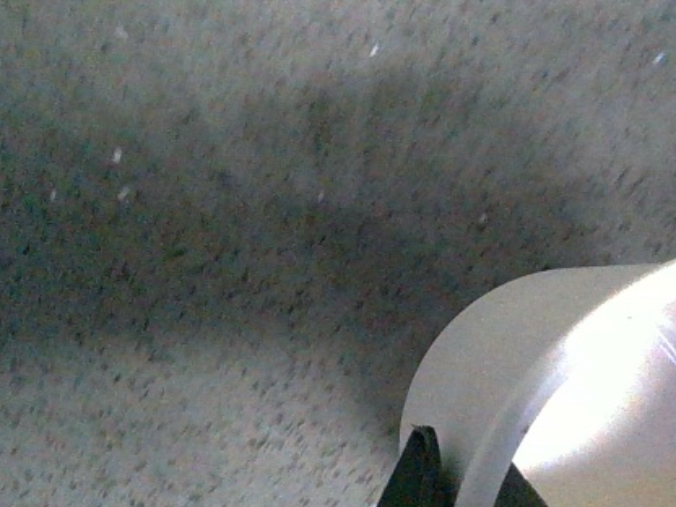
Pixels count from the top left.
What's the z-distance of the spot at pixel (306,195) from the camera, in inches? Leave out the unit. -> 7.9
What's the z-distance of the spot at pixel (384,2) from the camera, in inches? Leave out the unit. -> 8.3
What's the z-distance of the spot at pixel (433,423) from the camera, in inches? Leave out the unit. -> 4.5
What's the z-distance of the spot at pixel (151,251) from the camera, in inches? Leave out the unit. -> 7.7
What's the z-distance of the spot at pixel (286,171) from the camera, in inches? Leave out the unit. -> 7.9
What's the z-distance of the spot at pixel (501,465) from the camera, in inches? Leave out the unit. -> 2.9
